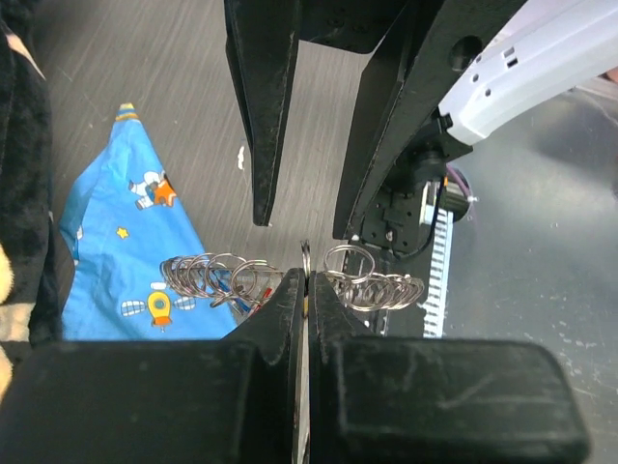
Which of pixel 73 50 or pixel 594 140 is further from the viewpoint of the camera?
pixel 594 140

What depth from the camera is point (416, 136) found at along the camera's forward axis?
1.154ft

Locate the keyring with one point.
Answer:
[372, 286]

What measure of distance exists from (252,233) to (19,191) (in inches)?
8.64

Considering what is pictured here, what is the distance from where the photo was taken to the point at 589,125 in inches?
22.93

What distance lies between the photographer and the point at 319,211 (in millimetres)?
462

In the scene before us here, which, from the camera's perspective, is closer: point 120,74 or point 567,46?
point 567,46

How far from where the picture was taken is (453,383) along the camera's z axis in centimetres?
3.2

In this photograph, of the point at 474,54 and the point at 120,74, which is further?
the point at 120,74

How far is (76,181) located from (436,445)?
477 millimetres

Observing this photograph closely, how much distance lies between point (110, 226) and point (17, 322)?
0.388 ft

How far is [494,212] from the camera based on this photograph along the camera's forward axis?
1.654 feet

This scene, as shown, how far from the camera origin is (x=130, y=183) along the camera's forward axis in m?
0.423

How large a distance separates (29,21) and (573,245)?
26.90 inches

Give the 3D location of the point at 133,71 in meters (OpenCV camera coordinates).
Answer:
(-0.223, -0.207, 0.478)

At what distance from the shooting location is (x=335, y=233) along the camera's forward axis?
6.14 inches

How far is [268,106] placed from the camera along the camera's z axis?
0.114 meters

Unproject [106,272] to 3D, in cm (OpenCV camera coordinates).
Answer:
(-20.0, 3.8, 37.2)
